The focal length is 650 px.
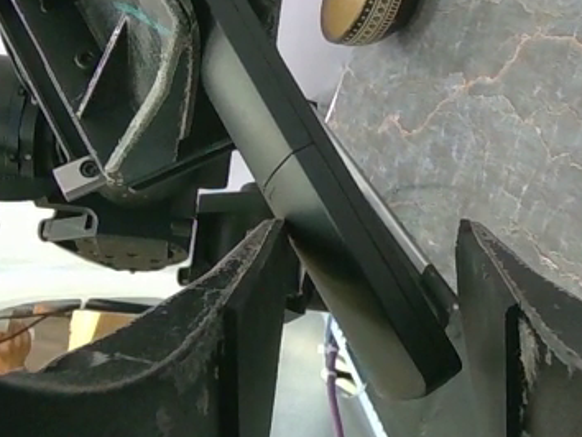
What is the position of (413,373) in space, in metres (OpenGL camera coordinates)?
(0.025, -0.031, -0.129)

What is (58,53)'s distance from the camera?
20.4cm

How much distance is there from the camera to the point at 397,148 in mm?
538

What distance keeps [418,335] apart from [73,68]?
13.8 cm

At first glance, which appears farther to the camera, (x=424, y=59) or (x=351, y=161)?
(x=351, y=161)

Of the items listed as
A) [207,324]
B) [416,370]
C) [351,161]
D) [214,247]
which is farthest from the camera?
[351,161]

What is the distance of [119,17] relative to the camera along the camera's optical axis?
0.555ft

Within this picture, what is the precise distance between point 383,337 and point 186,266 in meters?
0.314

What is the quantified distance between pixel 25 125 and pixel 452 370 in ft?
0.729

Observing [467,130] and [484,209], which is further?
[467,130]

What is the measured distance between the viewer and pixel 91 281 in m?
0.441

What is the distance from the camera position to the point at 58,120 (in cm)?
21.7

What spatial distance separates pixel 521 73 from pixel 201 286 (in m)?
0.348

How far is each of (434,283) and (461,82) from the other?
14.9 cm

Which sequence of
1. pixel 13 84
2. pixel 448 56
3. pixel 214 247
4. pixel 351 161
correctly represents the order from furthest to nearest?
pixel 351 161 > pixel 448 56 > pixel 214 247 > pixel 13 84

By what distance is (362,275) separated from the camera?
131mm

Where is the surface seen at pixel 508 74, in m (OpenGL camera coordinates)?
(0.146, 0.096, -0.410)

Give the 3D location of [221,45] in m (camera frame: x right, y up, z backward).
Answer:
(-0.015, 0.037, -0.139)

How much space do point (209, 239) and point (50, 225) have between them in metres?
0.105

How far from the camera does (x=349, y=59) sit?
67.2 cm

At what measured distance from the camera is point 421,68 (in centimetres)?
52.3

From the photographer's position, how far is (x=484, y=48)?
44.2 cm

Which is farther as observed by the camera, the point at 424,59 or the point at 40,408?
the point at 424,59
